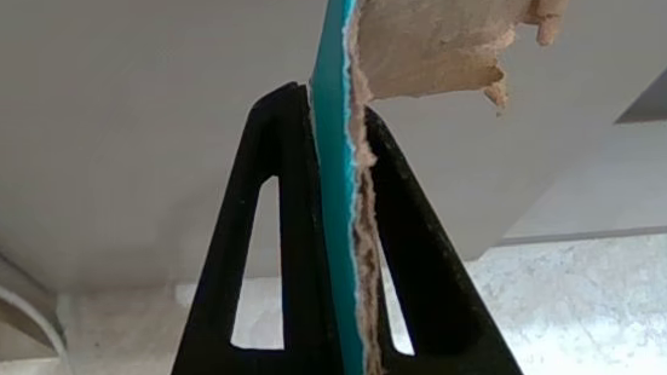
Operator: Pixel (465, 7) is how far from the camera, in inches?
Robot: 4.4in
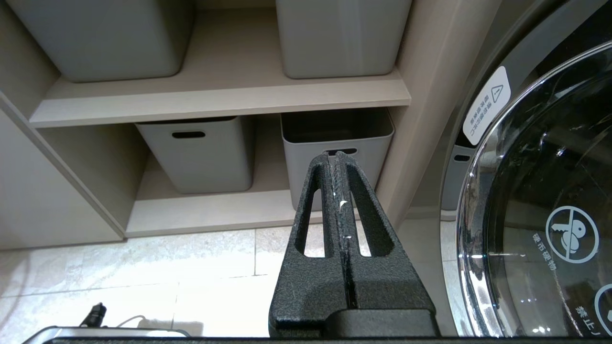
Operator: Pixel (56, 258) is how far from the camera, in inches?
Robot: 33.1in
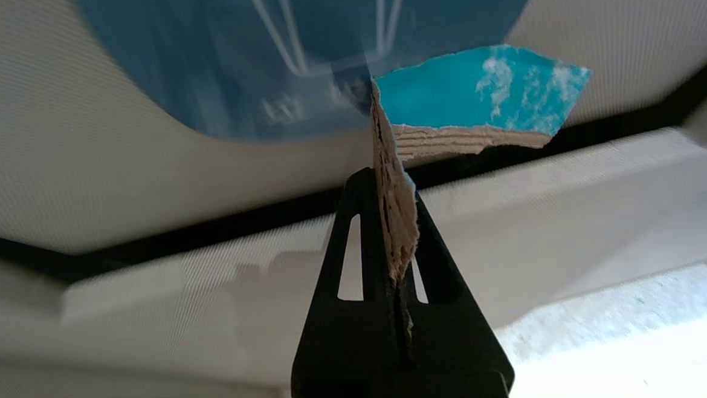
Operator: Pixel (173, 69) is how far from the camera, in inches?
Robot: 3.9in
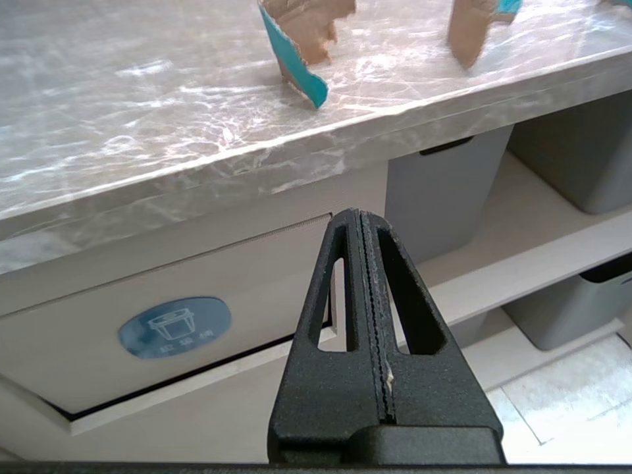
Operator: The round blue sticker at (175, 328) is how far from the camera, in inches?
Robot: 16.4in
